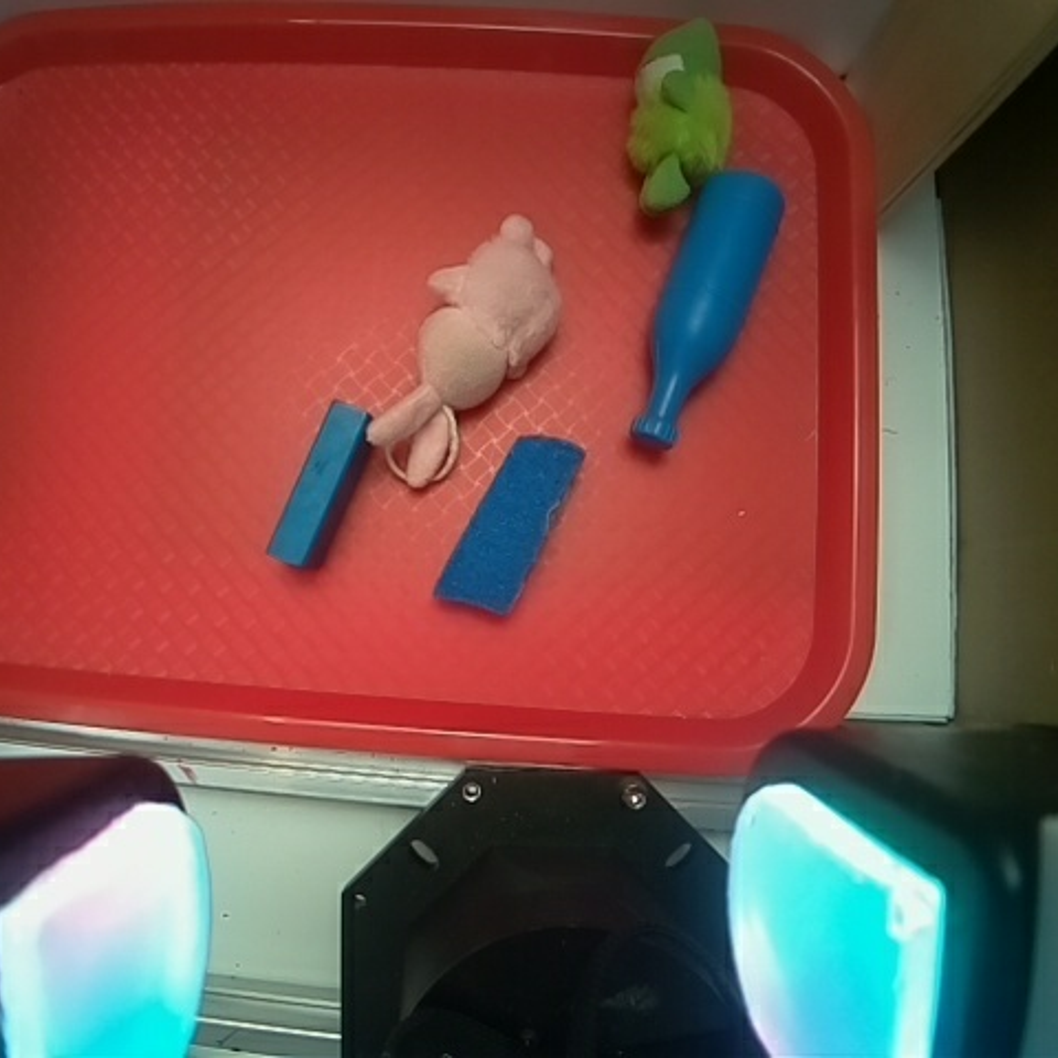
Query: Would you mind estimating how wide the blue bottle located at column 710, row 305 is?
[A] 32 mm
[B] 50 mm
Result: A
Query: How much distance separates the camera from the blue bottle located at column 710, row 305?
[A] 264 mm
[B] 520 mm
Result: A
